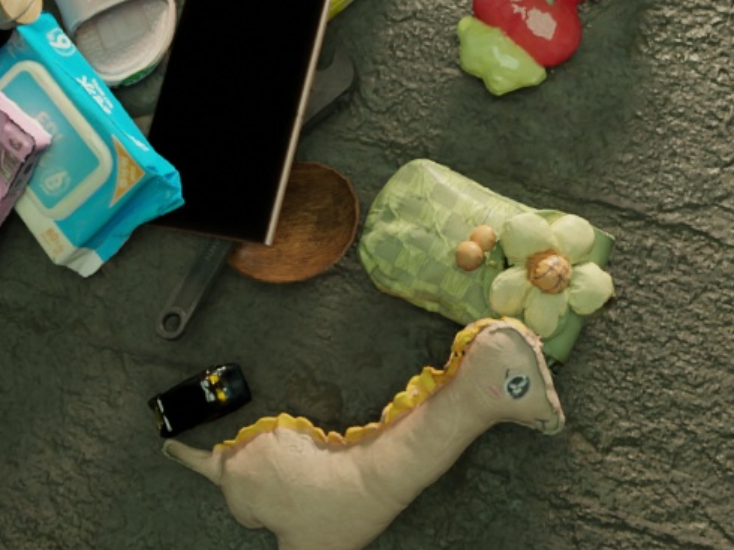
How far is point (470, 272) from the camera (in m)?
0.948
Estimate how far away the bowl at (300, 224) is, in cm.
106.7
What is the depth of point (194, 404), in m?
1.014
